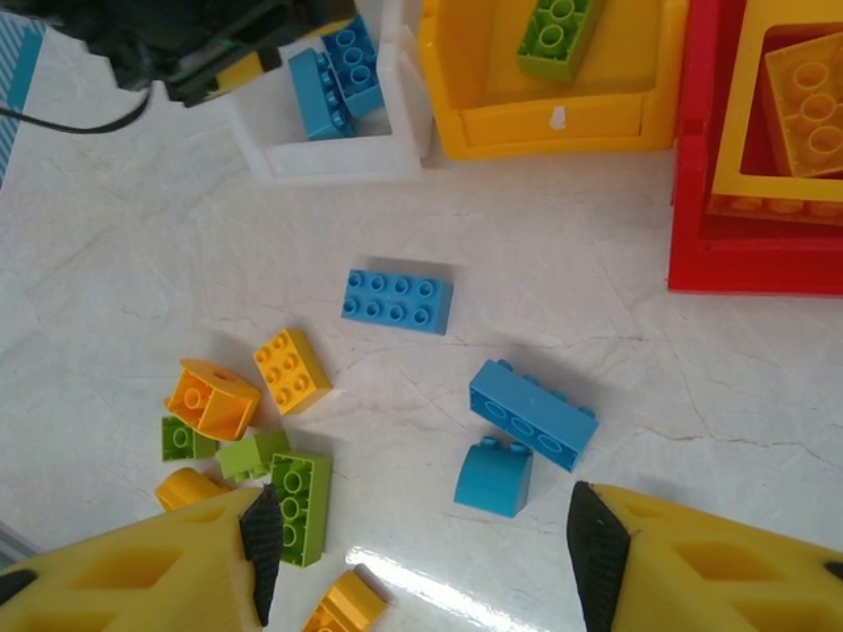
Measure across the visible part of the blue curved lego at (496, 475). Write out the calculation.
Physical size ≈ 3.5 cm
Endpoints: (461, 467), (528, 484)
Size in pixels = √((528 − 461)² + (484 − 467)²) = 69 px
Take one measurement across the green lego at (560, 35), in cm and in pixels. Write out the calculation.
Physical size ≈ 3.7 cm
Endpoints: (527, 22), (587, 46)
Size in pixels = √((587 − 527)² + (46 − 22)²) = 65 px
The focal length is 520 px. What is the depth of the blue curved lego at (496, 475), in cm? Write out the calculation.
Depth = focal length × physical size / size in pixels = 520 × 3.5 / 69 = 26.4 cm
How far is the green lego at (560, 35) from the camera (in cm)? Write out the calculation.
Depth = focal length × physical size / size in pixels = 520 × 3.7 / 65 = 29.6 cm
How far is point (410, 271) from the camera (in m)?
0.329
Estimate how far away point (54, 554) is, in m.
0.067
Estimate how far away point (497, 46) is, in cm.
32.1
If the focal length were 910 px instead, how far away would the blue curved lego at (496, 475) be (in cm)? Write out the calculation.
Depth = focal length × physical size / size in pixels = 910 × 3.5 / 69 = 46.2 cm
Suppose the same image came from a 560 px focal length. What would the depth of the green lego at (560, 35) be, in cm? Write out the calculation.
Depth = focal length × physical size / size in pixels = 560 × 3.7 / 65 = 31.9 cm
